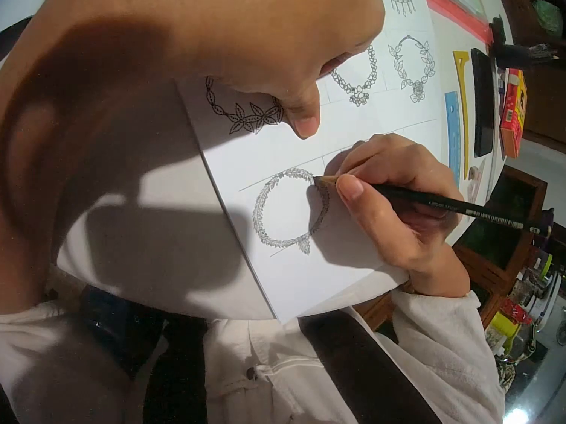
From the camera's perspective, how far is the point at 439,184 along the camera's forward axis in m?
0.104

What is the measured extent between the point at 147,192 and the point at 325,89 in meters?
0.129

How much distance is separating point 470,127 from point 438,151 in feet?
0.362

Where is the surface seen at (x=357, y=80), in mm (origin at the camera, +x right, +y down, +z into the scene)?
(55, -95, 142)

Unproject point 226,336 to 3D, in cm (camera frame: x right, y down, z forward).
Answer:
(-6.5, 14.5, 23.5)

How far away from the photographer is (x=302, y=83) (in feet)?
0.370

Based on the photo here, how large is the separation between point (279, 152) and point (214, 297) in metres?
0.118

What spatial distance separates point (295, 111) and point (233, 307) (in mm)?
153

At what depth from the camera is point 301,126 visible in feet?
0.450

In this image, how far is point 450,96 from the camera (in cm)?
18.6

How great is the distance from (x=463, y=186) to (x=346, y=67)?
0.260 meters

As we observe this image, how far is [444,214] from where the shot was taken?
0.361 feet

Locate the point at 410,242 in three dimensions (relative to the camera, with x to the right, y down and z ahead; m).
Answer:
(0.081, 0.020, 0.131)

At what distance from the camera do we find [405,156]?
0.107 m

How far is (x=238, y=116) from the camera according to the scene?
4.86 inches

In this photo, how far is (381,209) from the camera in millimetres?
124

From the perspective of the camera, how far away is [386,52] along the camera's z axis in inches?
5.48
